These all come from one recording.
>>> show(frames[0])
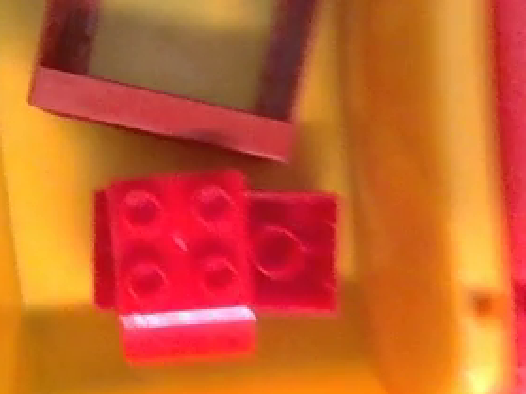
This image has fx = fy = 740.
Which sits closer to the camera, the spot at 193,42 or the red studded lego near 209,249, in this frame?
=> red studded lego near 209,249
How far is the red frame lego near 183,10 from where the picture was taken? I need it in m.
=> 0.210
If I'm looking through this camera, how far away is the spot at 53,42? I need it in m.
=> 0.182
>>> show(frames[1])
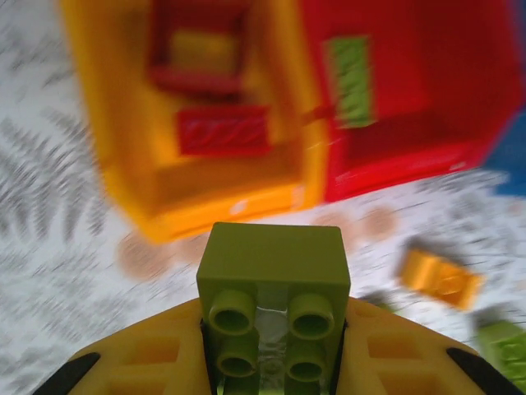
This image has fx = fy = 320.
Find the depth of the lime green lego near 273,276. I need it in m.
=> 0.066
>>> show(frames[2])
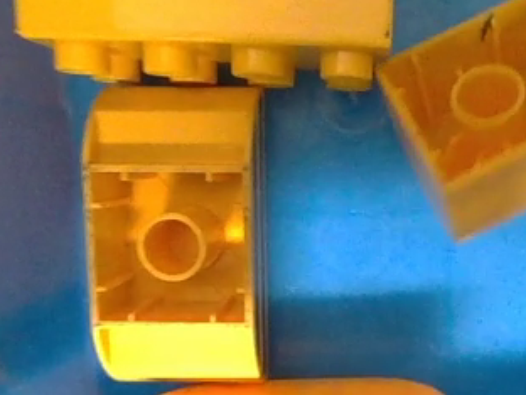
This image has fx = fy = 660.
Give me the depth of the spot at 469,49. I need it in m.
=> 0.126
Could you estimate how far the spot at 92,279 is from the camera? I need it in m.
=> 0.131
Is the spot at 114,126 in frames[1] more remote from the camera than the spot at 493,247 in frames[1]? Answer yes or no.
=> No
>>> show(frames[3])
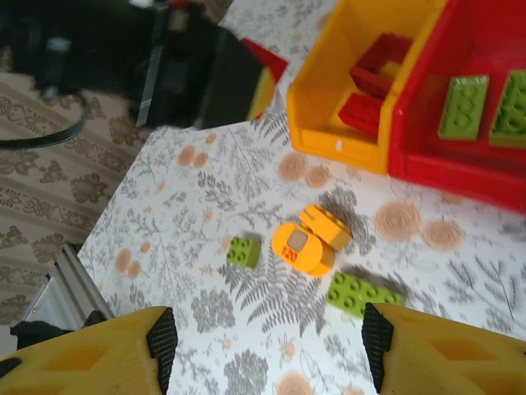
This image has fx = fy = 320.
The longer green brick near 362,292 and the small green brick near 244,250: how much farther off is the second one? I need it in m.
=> 0.091
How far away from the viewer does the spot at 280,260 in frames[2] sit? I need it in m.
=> 0.150
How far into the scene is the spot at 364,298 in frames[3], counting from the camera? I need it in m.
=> 0.281
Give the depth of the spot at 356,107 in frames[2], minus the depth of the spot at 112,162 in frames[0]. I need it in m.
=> -0.063
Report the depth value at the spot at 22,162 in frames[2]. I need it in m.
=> 0.135
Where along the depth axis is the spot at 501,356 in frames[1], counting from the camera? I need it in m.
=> 0.257
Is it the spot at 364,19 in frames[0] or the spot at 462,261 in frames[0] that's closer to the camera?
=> spot at 462,261 in frames[0]
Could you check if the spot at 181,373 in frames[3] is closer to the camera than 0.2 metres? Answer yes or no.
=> No
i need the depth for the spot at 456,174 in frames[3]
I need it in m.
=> 0.258
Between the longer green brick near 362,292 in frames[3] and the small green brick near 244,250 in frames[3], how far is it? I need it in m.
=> 0.144
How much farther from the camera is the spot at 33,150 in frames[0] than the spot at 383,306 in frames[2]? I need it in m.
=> 0.058
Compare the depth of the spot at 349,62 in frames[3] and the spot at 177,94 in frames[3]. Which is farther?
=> spot at 349,62 in frames[3]
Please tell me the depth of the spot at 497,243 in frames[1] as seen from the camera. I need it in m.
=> 0.271
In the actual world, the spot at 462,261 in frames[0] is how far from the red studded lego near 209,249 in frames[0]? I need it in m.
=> 0.057
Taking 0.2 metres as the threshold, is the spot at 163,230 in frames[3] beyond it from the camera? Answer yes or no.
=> Yes
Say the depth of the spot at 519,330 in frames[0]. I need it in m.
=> 0.145
